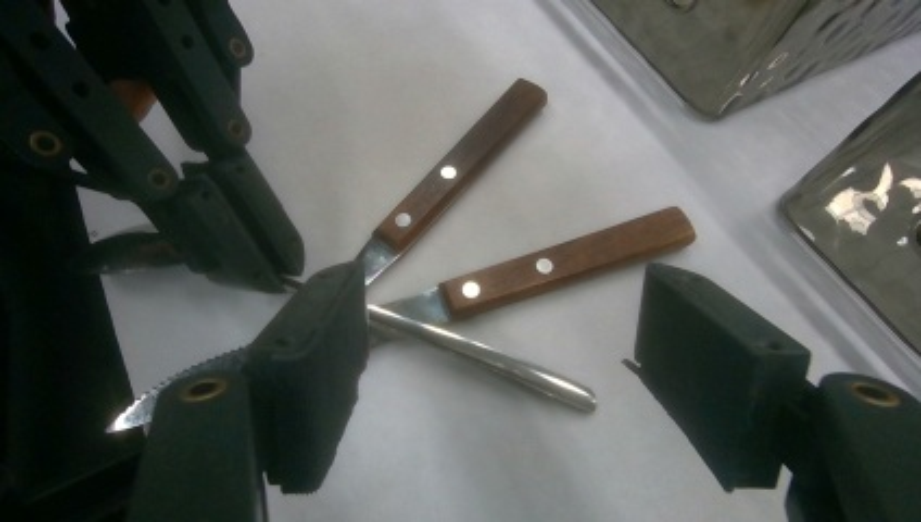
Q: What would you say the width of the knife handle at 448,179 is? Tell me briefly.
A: The width across the knife handle at 448,179 works out to 0.015 m.
